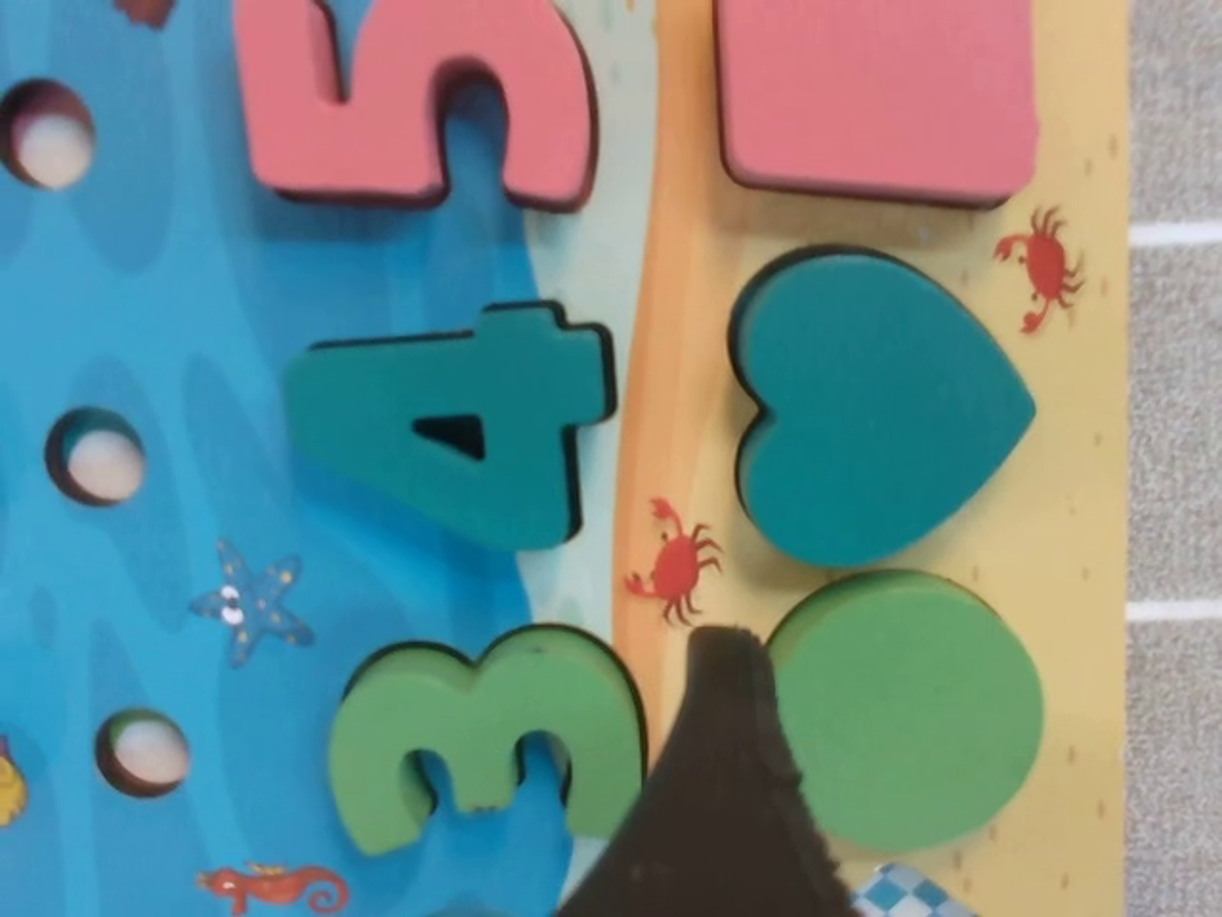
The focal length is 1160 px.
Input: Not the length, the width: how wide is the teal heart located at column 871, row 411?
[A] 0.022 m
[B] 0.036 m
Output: B
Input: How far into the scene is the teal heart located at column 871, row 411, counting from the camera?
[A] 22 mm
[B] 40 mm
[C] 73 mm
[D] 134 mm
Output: D
